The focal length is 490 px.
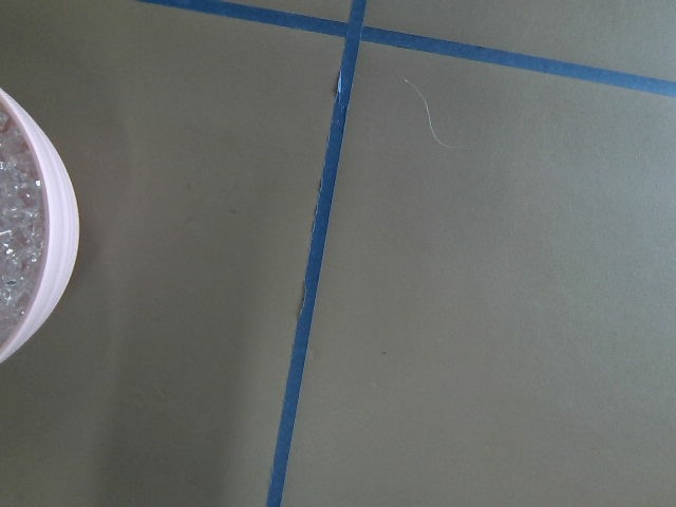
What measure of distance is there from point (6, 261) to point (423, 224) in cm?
26.8

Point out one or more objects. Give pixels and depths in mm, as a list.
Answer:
- bowl [47,227]: 250 mm

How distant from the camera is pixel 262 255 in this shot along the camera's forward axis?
344 mm

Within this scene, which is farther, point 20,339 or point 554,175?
point 554,175

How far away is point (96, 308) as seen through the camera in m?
0.342

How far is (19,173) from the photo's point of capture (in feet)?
0.984

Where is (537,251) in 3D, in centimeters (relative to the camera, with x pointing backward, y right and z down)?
(-34.8, 14.1, 0.0)

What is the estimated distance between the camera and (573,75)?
0.344 meters

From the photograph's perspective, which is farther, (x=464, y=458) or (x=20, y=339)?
(x=464, y=458)

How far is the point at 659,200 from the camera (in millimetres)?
349

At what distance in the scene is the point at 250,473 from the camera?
347 mm

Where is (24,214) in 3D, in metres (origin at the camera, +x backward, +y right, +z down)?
(-0.300, -0.194, -0.023)

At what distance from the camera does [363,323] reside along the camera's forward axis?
34.7 centimetres

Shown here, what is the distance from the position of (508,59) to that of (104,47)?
0.923ft

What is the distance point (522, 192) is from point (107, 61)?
30.4cm

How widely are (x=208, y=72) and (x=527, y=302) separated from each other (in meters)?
0.277

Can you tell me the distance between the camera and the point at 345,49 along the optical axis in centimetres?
34.0

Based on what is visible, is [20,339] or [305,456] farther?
[305,456]
